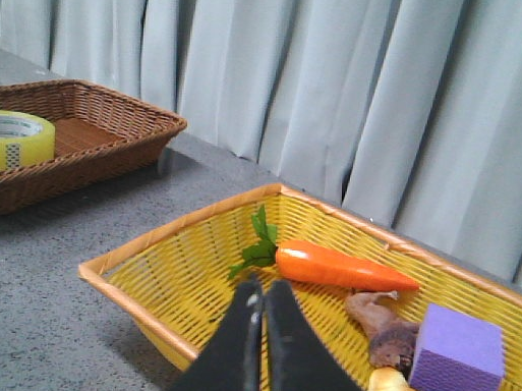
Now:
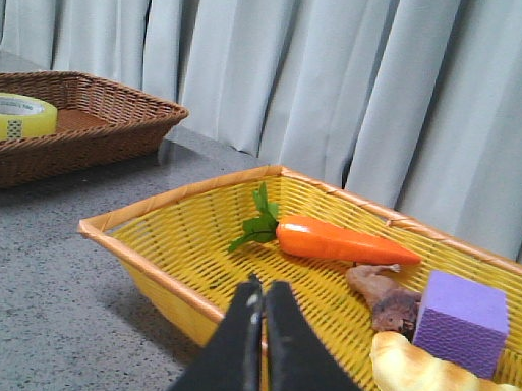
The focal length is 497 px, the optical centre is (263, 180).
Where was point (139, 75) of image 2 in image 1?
[138, 78]
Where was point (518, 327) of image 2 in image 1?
[514, 357]
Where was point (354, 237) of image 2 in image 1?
[353, 263]
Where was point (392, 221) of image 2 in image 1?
[390, 245]
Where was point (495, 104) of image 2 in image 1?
[495, 120]
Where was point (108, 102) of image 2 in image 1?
[106, 110]
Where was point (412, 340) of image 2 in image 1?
[409, 378]
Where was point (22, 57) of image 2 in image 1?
[20, 56]
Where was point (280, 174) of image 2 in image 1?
[279, 193]
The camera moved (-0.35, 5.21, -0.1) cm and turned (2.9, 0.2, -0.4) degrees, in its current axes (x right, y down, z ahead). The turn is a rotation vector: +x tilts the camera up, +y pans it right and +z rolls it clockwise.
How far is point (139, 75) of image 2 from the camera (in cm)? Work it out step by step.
Match in image 1: (138, 78)
Lens distortion: small
Without the rotation = (138, 78) rotated by (-2.9, -0.2, 0.4) degrees = (138, 103)
Shift in y = 103 - 75 = 28 px
Pixels from centre = 103 - 180 = -77 px
Depth = (focal length * move down - pixels from centre * move ahead) / shift = (497 * 5.21 - (-77) * (-0.1)) / 28 = (2589.37 - 7.7) / 28 = 2581.67 / 28 = 92.2 cm
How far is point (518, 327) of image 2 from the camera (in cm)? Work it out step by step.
Match in image 1: (514, 357)
Lens distortion: small
Without the rotation = (514, 357) rotated by (-2.9, -0.2, 0.4) degrees = (515, 387)
Shift in y = 387 - 327 = 60 px
Pixels from centre = 387 - 180 = 207 px
Depth = (focal length * move down - pixels from centre * move ahead) / shift = (497 * 5.21 - 207 * (-0.1)) / 60 = (2589.37 - (-20.7)) / 60 = 2610.07 / 60 = 43.5 cm
